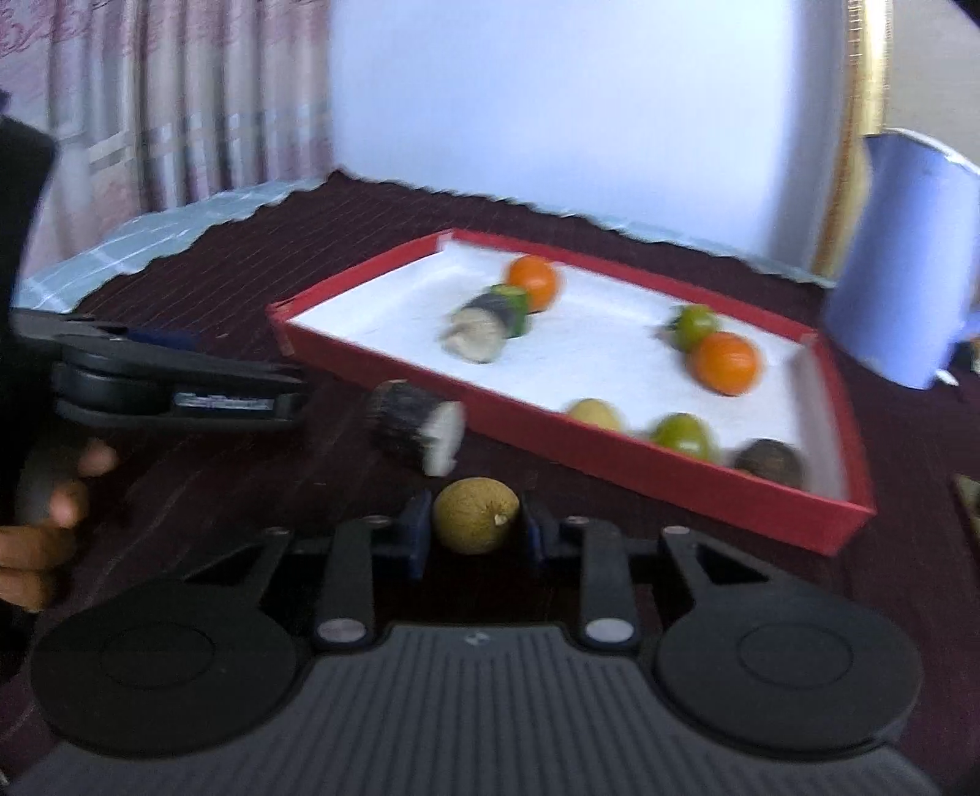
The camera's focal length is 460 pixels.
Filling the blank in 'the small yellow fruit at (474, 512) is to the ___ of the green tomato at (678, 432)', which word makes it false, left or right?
right

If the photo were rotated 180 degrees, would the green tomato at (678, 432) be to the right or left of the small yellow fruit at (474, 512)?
left

